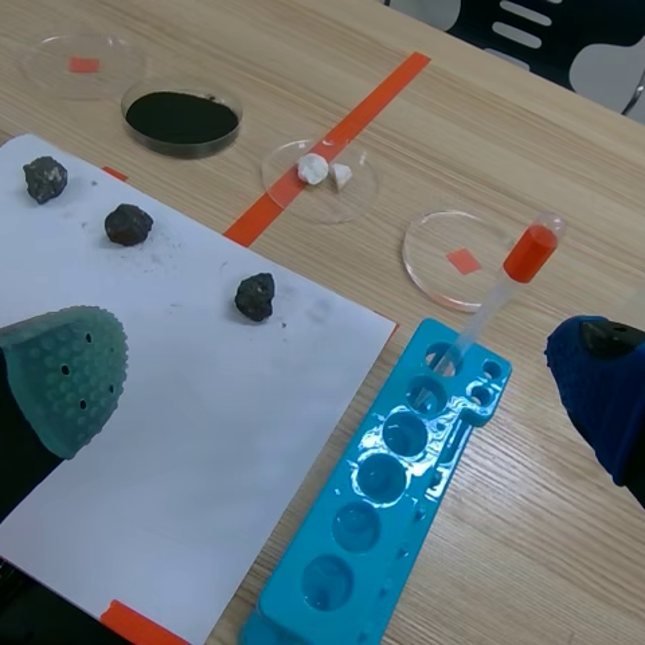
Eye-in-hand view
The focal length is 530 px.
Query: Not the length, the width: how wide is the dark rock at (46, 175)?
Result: Approximately 2.5 centimetres.
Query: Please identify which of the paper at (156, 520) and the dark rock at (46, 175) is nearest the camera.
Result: The paper.
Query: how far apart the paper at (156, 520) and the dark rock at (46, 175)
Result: Approximately 23.0 centimetres.
